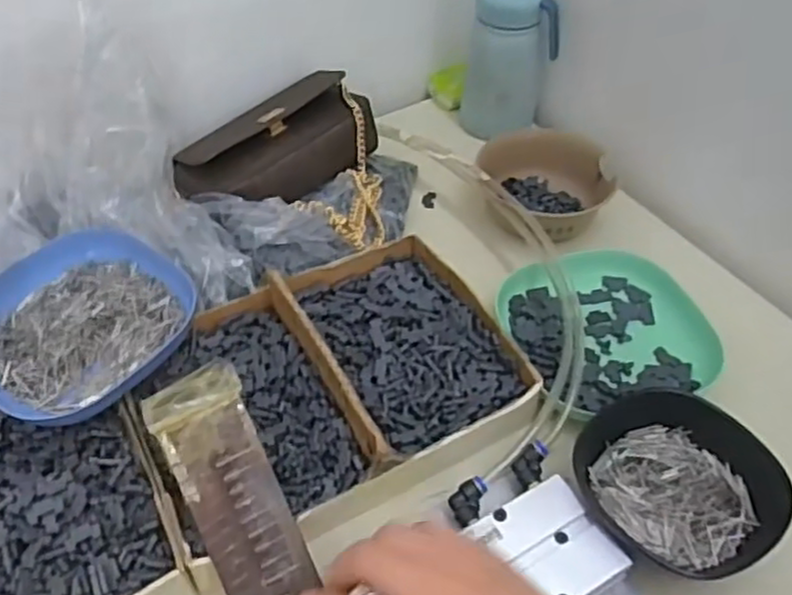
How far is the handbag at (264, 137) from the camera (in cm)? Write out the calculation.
Edge pixels: (185, 197), (359, 94)
Physical size ≈ 17.1 cm
Apparent size = √((359 − 185)² + (197 − 94)²) = 202 px
Focal length ≈ 720 px
Depth = focal length × physical size ÷ apparent size = 720 × 17.1 ÷ 202 = 61.0 cm
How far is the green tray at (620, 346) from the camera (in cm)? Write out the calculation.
Edge pixels: (496, 299), (723, 364)
Physical size ≈ 17.5 cm
Apparent size = √((723 − 496)² + (364 − 299)²) = 236 px
Depth = focal length × physical size ÷ apparent size = 720 × 17.5 ÷ 236 = 53.4 cm
